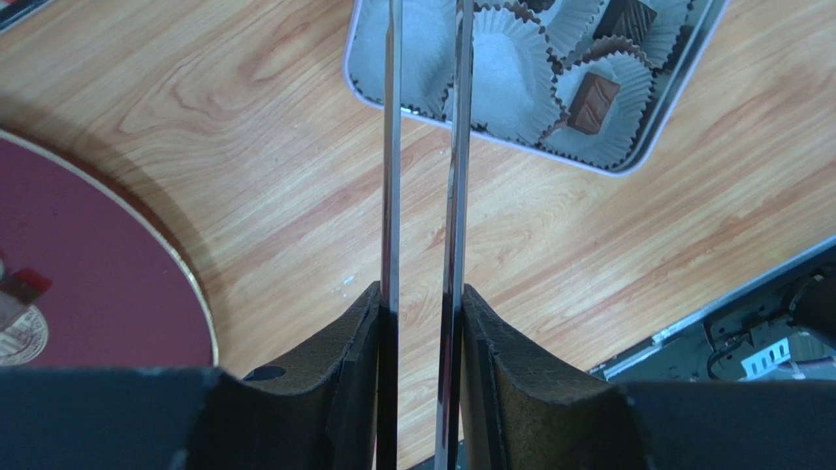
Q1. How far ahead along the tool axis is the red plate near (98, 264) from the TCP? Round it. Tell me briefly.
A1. The red plate near (98, 264): 8 cm.

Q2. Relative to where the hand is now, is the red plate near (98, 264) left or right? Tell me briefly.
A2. Should be left.

